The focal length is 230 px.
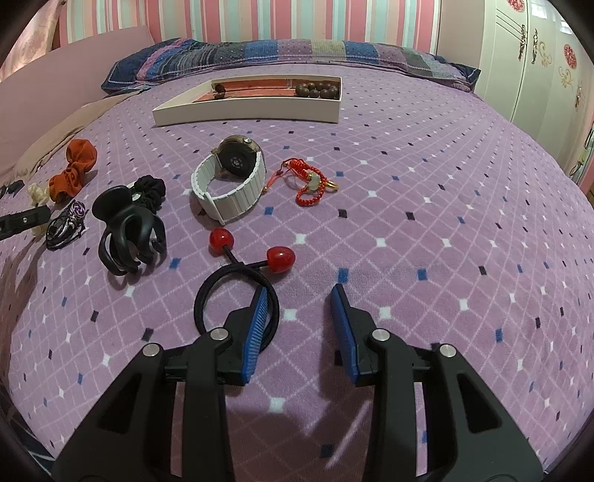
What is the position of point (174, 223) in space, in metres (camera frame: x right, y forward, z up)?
(-0.095, 0.161, 0.010)

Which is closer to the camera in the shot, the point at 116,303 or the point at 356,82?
the point at 116,303

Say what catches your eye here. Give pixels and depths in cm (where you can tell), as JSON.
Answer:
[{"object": "patchwork pillow", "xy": [278, 55], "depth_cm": 84.6}, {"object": "purple diamond-patterned bedspread", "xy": [426, 222], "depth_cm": 15.8}, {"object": "black scrunchie", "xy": [152, 189], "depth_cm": 16.7}, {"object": "white-strapped watch", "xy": [230, 182], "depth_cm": 19.5}, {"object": "white wardrobe", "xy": [538, 55]}, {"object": "white tray", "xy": [252, 108], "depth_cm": 30.0}]

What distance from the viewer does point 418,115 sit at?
1.199 feet

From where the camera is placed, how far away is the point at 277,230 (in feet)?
0.502

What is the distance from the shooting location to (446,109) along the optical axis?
17.15 inches

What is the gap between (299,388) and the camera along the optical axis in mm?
91

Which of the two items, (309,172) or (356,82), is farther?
(356,82)

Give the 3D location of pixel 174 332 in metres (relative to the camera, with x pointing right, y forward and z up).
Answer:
(-0.067, 0.105, -0.053)

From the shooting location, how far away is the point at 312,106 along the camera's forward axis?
11.28 inches

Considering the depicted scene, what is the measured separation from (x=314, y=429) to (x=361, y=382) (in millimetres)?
44

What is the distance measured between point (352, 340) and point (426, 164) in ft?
0.747

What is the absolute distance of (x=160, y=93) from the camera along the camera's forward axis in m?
0.609

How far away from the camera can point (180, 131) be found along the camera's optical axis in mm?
299

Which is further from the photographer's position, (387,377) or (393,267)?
(393,267)

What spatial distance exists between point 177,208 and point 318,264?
0.126 meters

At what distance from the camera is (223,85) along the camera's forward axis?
47.4 centimetres

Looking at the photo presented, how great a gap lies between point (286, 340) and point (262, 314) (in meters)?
0.019
